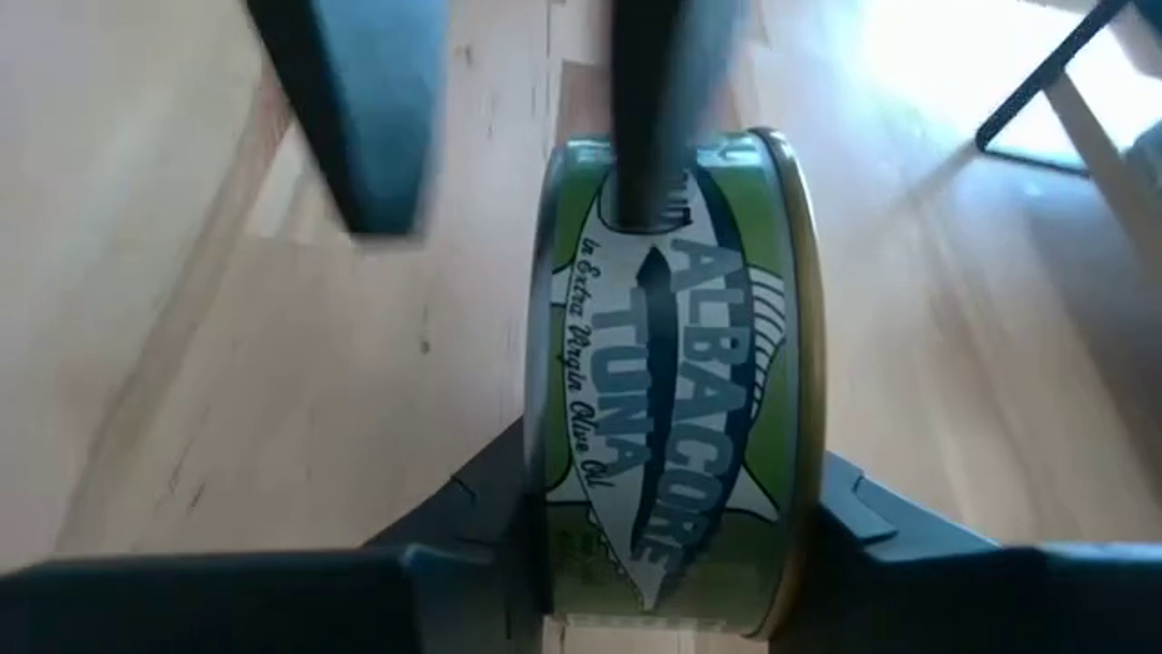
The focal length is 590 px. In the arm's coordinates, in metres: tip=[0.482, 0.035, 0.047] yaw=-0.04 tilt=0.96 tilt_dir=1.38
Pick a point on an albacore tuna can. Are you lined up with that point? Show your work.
Albacore tuna can: pixel (676, 409)
Going straight down, the gripper lands at: (650, 429)
Gap right in the image ≈ -0.008 m (measured in the arm's xy plane; from this camera angle, the point appears right of the landing spot)
Gap up in the image ≈ -0.015 m (measured in the arm's xy plane; from this camera angle, the point appears above the landing spot)
Image right, in the arm's axes = (cos(yaw), sin(yaw)) = (cos(-0.04), sin(-0.04)) = (0.999, -0.040)
Image up, in the arm's axes = (-sin(yaw), cos(yaw)) = (0.040, 0.999)
Move = gap right · image right + gap up · image up = -0.008 · (0.999, -0.040) + (-0.015) · (0.040, 0.999) = (-0.009, -0.015) m
Target = tip + move = (0.482, 0.035) + (-0.009, -0.015) = (0.473, 0.020) m
Length of the move = √((-0.009)² + (-0.015)²) = 0.017 m
Lined up (within 0.02 m)? 0.017 < 0.02, so yes
